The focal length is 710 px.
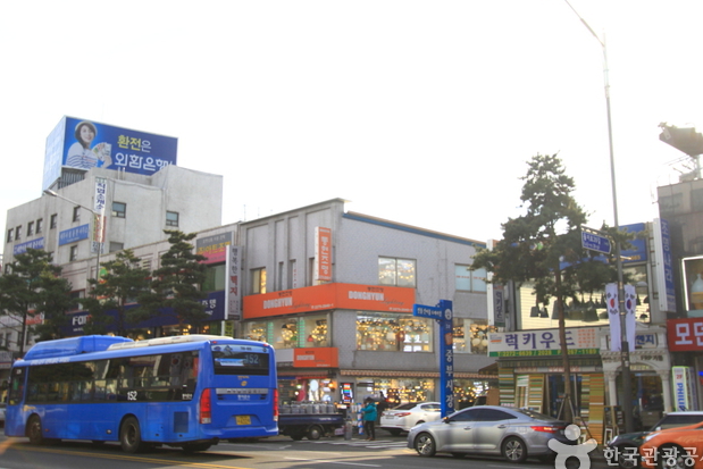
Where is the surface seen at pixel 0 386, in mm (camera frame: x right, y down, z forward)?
(-29141, 12641, 58068)

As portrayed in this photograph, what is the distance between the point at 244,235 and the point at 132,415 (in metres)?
23.3

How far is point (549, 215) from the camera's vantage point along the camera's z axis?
21.9 meters

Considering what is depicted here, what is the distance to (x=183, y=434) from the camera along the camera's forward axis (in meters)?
16.7

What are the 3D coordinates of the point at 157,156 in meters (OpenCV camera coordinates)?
(-17.62, -7.10, 63.65)

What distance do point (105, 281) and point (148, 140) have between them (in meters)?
26.0

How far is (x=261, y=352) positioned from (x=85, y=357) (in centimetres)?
576

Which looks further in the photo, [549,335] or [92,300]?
[92,300]

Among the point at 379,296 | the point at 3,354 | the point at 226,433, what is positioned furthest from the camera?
the point at 3,354

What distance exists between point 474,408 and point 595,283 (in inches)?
239

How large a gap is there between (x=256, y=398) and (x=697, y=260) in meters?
15.0

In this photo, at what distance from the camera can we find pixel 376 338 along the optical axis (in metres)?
36.5

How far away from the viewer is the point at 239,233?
4122 centimetres

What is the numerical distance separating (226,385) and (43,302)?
106 ft

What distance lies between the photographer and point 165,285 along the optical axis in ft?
121

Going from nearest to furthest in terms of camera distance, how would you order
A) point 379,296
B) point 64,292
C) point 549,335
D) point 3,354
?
point 549,335, point 379,296, point 64,292, point 3,354

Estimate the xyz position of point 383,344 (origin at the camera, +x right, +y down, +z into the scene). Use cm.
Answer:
(165, 572, 3668)

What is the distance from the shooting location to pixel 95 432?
1921 cm

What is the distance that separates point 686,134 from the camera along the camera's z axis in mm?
13678

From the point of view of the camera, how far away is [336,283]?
35217 millimetres

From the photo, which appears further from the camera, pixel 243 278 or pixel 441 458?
pixel 243 278

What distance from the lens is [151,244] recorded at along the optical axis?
4548cm
